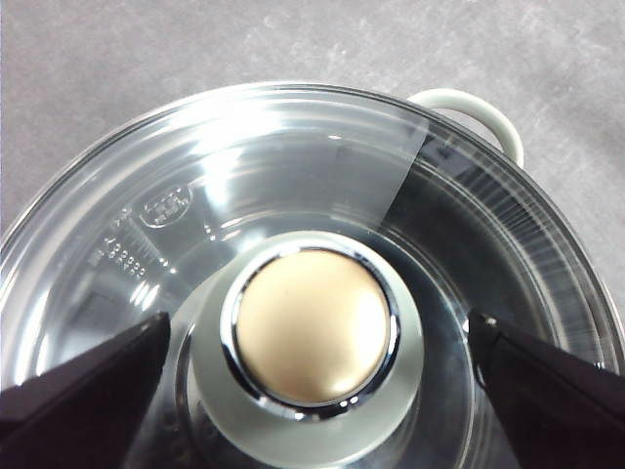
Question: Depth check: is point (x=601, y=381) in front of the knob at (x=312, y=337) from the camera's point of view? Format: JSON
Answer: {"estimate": true}

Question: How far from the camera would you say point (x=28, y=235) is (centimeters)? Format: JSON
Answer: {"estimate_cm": 17.1}

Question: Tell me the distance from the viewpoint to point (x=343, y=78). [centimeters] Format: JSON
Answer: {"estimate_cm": 38.3}

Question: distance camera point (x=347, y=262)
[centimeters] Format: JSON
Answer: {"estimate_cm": 12.2}

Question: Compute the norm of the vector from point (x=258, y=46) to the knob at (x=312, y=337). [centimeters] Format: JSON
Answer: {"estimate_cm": 34.5}

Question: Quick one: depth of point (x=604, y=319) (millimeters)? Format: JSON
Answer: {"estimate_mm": 177}

